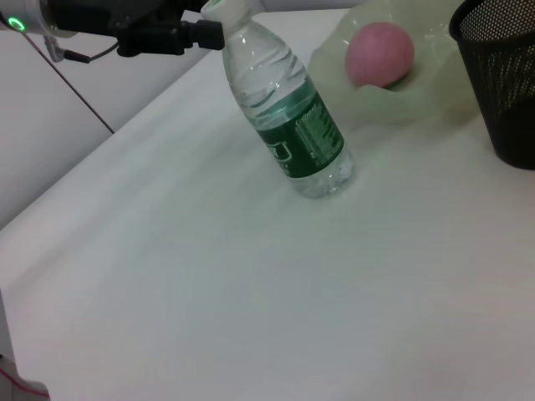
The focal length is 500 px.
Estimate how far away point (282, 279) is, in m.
0.393
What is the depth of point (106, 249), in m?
0.578
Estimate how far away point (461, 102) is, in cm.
41.2
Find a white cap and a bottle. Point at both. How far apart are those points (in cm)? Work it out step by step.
White cap: pixel (229, 16), depth ≈ 34.9 cm
Bottle: pixel (276, 93), depth ≈ 36.6 cm
Gap across the image ≈ 5.9 cm
Depth gap = 36.6 − 34.9 = 1.7 cm
Total distance = √(gap across the image² + depth gap²) = √(5.9² + 1.7²) = 6.1 cm
